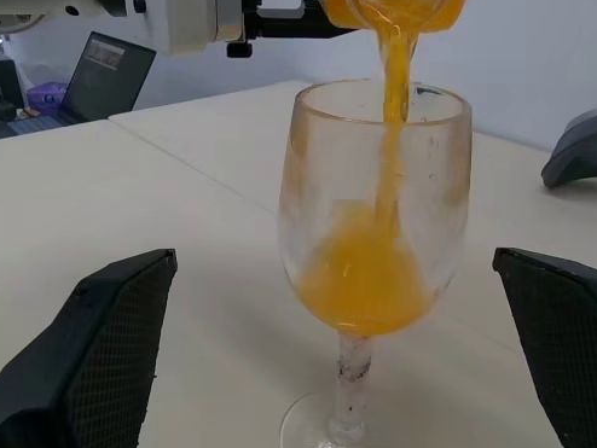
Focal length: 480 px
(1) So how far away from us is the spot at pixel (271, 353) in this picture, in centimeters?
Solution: Estimated at 29.2 cm.
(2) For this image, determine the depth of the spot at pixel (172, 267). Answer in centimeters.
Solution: Approximately 10.0 cm.
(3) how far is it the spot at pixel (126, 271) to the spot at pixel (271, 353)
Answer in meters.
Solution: Roughly 0.222 m in a straight line.
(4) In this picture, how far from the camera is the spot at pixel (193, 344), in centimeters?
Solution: 29.5 cm or so.
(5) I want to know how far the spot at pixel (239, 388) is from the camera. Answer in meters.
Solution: 0.267 m or so.
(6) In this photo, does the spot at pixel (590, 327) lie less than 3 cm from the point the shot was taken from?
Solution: No
